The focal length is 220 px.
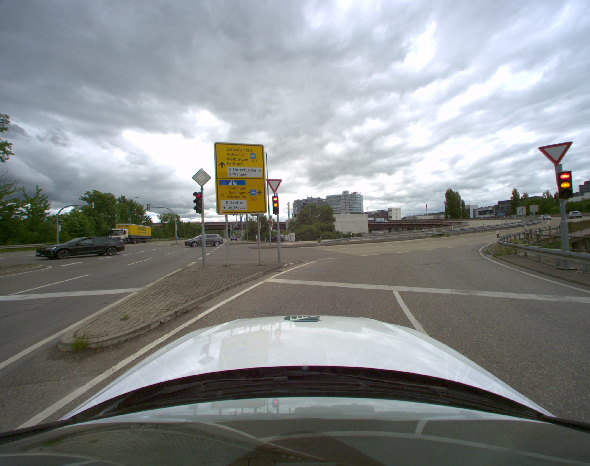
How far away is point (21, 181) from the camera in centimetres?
2593

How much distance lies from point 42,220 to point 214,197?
3812 centimetres

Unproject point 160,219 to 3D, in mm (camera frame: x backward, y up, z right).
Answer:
(-78608, 4305, -49494)

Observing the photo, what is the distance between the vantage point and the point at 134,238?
47068 mm

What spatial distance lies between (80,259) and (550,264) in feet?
81.5

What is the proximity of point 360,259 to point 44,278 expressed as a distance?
13.3 metres

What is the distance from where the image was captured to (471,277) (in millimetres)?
6924

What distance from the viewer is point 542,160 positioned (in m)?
8.01

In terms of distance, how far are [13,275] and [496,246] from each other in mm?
26925

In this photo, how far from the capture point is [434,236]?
3220 centimetres

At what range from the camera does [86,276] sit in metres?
8.31

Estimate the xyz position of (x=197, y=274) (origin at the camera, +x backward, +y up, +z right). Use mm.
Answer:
(-7811, -1485, -3581)

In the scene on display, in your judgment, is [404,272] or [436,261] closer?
[404,272]

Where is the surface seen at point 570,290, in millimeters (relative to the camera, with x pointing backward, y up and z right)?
(-5305, -1398, 6529)

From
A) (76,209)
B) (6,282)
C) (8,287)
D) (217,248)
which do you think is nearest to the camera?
(8,287)

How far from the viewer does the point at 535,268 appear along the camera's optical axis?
7.81m

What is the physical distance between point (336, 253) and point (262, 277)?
9215 mm

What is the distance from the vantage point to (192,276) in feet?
23.9

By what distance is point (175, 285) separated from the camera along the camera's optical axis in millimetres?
6010

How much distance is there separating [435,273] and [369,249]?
34.9 feet

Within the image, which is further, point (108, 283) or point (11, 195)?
point (11, 195)

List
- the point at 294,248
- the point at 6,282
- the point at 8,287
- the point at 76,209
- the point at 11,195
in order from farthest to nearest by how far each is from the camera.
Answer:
the point at 76,209 → the point at 11,195 → the point at 294,248 → the point at 6,282 → the point at 8,287

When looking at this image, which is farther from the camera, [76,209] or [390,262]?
[76,209]
